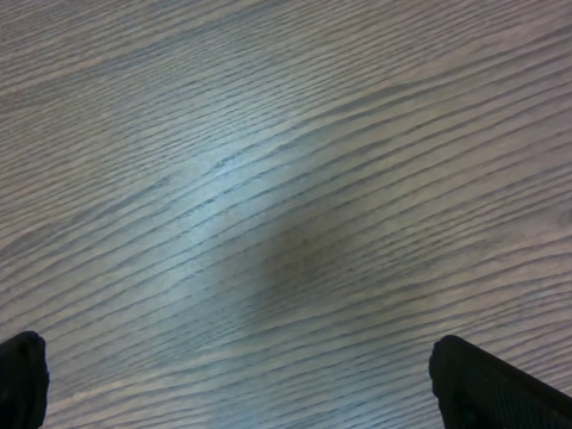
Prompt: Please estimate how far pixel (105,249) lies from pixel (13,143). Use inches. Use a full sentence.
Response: The direct distance between pixel (105,249) and pixel (13,143) works out to 3.9 inches.

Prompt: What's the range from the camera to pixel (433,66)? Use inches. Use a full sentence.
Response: Relative to the camera, pixel (433,66) sits at a depth of 10.5 inches.

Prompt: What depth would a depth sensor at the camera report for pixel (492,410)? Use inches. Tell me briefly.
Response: Along the camera's viewing axis, pixel (492,410) is 3.0 inches out.

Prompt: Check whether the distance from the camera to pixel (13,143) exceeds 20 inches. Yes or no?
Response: no

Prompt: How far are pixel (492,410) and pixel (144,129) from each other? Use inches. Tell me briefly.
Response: Pixel (492,410) and pixel (144,129) sit about 9.6 inches from each other.

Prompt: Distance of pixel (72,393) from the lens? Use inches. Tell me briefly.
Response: The depth at pixel (72,393) is 10.2 inches.

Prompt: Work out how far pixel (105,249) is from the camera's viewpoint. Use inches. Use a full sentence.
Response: Relative to the camera, pixel (105,249) sits at a depth of 10.2 inches.

